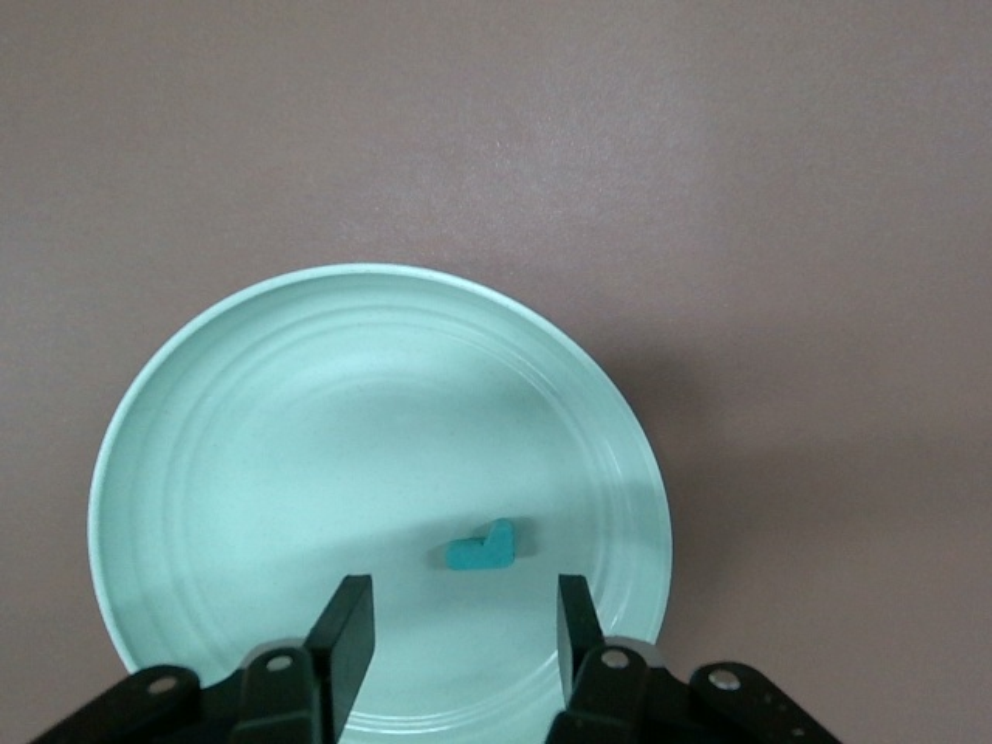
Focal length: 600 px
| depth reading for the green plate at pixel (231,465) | 22.1cm. |
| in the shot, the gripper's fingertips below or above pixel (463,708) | Above. |
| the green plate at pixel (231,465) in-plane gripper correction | Left 8.9cm, up 2.5cm. |
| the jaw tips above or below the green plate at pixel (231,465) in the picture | Below. |
